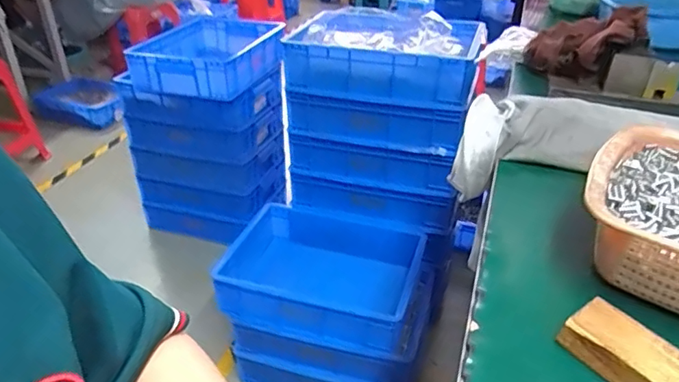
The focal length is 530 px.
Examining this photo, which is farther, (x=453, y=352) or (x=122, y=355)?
(x=453, y=352)

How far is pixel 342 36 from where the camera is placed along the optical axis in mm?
1234

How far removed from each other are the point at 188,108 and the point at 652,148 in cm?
118.0

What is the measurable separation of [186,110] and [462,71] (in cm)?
76.6

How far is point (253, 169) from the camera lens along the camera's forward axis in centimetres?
156.9

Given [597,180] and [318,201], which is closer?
[597,180]

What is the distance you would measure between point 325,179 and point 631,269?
2.967 ft

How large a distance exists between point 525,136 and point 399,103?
1.757 feet

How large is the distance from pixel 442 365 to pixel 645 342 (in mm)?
1017

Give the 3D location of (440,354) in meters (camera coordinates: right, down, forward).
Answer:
(0.252, 0.405, 1.311)

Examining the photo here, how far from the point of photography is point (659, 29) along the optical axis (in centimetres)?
97.2

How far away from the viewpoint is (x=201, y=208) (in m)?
1.605

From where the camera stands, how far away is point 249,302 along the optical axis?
1.082 metres

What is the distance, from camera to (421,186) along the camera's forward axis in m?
1.189

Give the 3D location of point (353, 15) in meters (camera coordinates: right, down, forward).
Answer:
(0.035, -0.429, 1.307)

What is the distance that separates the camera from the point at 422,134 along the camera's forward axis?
112.5 centimetres

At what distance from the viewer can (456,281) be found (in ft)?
4.708

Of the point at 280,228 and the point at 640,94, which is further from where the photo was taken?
the point at 280,228

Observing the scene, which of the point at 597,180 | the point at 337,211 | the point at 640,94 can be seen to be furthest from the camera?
the point at 337,211

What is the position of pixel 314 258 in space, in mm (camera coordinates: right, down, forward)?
(-61, 164, 1283)

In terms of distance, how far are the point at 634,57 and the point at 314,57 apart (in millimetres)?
593

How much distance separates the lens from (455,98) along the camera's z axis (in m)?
1.070

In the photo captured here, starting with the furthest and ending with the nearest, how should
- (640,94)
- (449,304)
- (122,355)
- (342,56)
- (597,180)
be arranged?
(449,304) > (342,56) > (640,94) > (597,180) > (122,355)
